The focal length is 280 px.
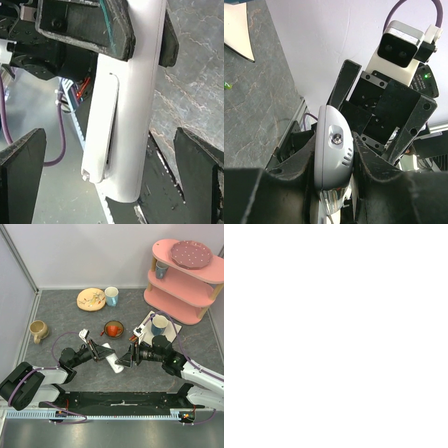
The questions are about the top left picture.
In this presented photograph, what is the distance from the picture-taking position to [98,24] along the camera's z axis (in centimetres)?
14.7

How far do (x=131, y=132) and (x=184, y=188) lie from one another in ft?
0.12

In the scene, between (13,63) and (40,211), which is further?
(40,211)

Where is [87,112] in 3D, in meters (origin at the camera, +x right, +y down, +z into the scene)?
(-0.042, 0.001, 0.482)

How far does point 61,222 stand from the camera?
48.5cm

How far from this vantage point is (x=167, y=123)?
35.6cm

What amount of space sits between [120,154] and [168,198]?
0.21 meters

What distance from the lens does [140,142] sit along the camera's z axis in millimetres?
150

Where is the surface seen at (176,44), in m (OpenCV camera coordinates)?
(0.032, -0.034, 0.140)

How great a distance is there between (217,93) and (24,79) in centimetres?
53.4

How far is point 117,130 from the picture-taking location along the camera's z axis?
0.15 meters

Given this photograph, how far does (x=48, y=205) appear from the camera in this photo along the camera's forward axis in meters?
0.53

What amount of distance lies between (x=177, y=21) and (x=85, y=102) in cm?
20.7

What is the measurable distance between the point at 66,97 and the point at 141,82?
0.42m

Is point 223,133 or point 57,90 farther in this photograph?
point 57,90

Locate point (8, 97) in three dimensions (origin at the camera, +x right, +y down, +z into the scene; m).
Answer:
(-0.285, -0.041, 0.776)

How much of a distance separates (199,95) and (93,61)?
207 millimetres

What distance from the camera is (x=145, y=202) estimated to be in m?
0.36

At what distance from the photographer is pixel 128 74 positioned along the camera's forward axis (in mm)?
141

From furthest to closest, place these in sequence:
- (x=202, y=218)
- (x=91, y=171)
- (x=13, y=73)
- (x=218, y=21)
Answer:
1. (x=13, y=73)
2. (x=218, y=21)
3. (x=91, y=171)
4. (x=202, y=218)

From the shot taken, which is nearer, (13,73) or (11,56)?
(11,56)

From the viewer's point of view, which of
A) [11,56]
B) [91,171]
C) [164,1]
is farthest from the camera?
[11,56]

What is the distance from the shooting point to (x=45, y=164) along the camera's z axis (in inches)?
17.24
